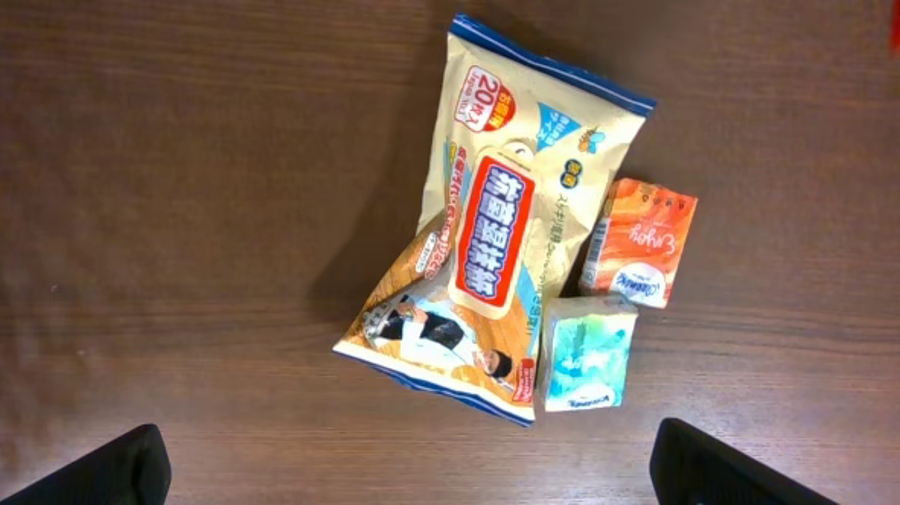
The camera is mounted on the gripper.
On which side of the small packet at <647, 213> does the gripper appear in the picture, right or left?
left
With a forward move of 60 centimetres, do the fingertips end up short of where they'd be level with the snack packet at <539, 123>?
nope
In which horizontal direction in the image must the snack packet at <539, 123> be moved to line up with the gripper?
left
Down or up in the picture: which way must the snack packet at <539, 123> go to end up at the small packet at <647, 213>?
down
